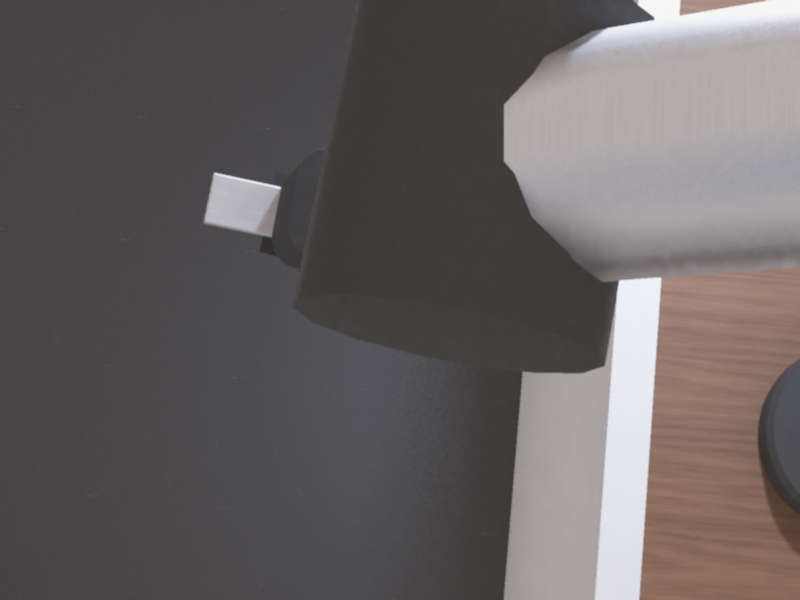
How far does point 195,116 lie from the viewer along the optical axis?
204.6 centimetres

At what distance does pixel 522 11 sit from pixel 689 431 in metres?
0.627

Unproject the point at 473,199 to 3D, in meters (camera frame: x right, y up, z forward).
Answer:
(0.019, 0.026, 0.432)

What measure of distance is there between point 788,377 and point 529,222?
606 millimetres

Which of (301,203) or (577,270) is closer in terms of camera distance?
(577,270)

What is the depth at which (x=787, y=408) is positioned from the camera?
99.6cm

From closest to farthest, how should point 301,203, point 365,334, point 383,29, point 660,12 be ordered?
point 383,29 < point 365,334 < point 301,203 < point 660,12

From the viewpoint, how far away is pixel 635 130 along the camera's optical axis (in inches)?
16.25

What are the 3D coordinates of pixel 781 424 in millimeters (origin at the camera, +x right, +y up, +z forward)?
(230, -75, 994)

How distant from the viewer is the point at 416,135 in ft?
1.440

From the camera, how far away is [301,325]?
199.2 centimetres

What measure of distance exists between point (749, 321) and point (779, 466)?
10.1 cm

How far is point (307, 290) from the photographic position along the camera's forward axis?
1.480ft

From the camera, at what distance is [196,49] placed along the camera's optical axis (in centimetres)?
206.3

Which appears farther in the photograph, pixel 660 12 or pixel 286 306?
pixel 286 306

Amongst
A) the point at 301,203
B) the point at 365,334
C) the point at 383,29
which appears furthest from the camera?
the point at 301,203

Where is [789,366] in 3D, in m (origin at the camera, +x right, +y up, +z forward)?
(0.242, -0.041, 1.025)

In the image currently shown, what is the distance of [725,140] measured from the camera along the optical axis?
0.399 m

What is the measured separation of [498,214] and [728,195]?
61 millimetres

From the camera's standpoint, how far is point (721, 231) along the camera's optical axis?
41.1 centimetres

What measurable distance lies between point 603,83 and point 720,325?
2.108 feet

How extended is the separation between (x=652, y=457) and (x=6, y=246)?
1.192 m

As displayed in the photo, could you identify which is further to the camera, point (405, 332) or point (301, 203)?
point (301, 203)
